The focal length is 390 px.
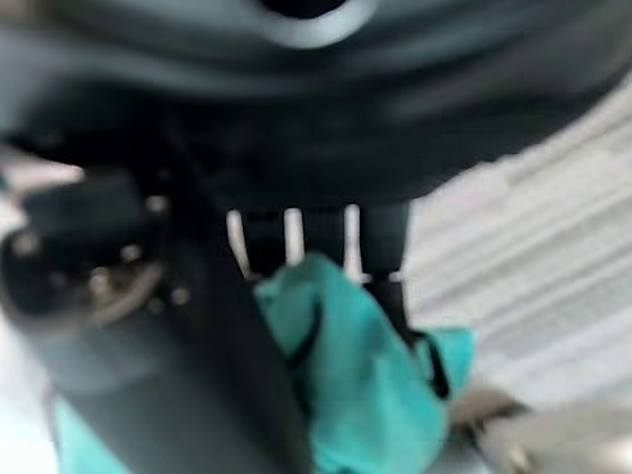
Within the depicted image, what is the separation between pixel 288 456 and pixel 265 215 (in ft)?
0.247

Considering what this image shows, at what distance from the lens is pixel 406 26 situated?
49mm

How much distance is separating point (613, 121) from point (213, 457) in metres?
0.744

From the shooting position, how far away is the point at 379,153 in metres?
0.068

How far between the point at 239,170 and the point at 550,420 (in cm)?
31.9

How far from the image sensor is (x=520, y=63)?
5.6 centimetres

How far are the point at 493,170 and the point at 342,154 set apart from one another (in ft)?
2.061

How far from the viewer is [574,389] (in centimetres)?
48.3

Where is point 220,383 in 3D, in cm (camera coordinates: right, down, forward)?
(-1.5, 2.3, 5.9)

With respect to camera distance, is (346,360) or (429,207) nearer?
(346,360)

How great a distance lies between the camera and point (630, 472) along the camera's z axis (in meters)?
0.206

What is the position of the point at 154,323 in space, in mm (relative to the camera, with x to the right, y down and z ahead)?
(-22, 12, 52)

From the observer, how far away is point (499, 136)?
6.8 cm

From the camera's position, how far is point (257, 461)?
0.213 ft

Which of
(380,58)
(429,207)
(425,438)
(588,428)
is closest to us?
(380,58)

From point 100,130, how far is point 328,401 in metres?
0.071

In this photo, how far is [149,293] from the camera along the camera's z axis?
0.170 ft

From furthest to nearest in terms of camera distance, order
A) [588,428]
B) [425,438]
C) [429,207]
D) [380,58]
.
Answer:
[429,207] > [588,428] > [425,438] > [380,58]

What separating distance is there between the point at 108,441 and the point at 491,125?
80mm

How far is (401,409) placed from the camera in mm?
96

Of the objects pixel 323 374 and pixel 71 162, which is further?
pixel 323 374

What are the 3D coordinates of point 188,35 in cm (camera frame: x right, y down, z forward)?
(-1.5, -2.3, 4.6)
